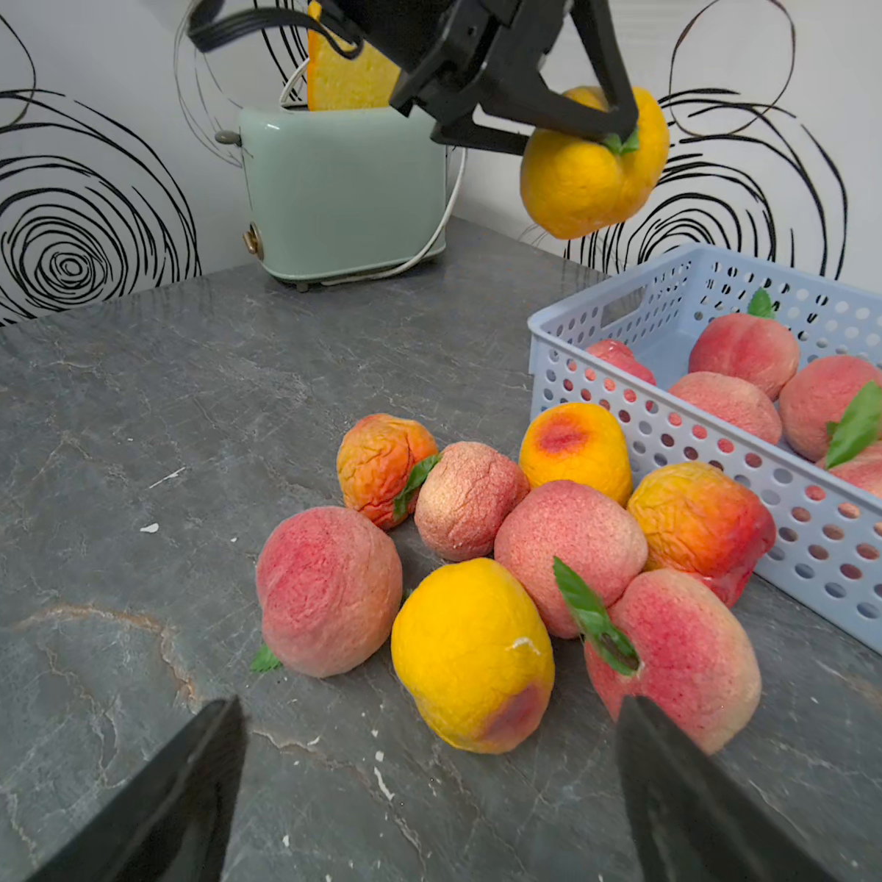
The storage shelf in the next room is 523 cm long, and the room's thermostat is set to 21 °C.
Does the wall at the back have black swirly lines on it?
Yes, it does
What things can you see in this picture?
Peaches, a toaster, a basket, a table and robot grippers
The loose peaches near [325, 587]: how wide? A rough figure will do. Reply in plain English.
Probably around 65 millimeters.
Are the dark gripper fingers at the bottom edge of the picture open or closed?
Open, spread apart
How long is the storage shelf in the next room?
The storage shelf in the next room is 523 cm long.
